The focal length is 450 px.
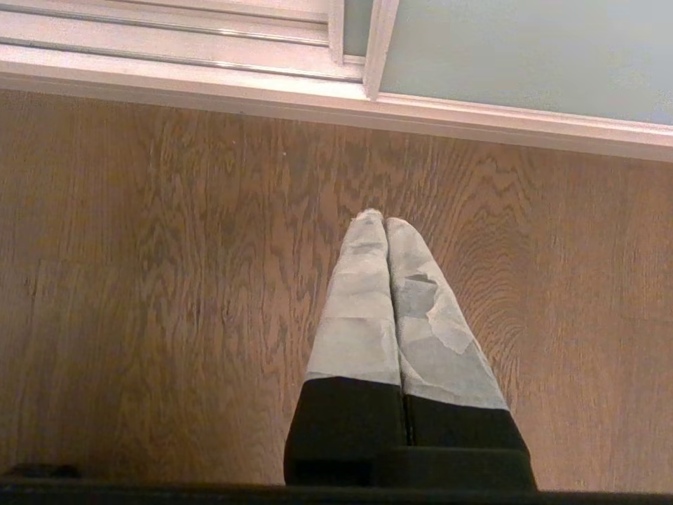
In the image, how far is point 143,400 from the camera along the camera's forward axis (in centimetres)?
57.4

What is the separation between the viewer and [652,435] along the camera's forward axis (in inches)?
23.30

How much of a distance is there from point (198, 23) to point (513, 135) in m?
0.412

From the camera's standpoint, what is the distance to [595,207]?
60.6 cm

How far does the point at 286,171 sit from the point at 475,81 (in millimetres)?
257

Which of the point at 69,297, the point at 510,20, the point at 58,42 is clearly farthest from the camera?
the point at 69,297

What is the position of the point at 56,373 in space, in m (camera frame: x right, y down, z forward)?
(-0.357, 0.154, 0.573)

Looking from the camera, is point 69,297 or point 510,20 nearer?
point 510,20

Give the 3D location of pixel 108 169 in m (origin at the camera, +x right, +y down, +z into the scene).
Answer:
(-0.298, -0.109, 0.590)

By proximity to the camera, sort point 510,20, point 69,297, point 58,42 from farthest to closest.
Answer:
1. point 69,297
2. point 58,42
3. point 510,20

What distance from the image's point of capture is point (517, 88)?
0.468m

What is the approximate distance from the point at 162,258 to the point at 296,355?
0.214m

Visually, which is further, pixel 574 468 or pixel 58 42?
pixel 574 468

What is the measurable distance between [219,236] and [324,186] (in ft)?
0.497

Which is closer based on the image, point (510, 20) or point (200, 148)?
point (510, 20)

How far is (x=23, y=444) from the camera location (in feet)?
1.862

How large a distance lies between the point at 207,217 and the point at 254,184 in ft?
0.249

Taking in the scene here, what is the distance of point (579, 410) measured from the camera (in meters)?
0.590

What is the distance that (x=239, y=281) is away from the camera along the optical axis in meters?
0.585

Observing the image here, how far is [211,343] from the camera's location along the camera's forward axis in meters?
0.580

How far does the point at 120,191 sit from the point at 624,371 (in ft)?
2.325

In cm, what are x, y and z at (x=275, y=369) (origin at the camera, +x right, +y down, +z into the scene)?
(-7.9, 15.0, 58.0)

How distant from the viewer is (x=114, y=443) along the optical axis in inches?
22.43
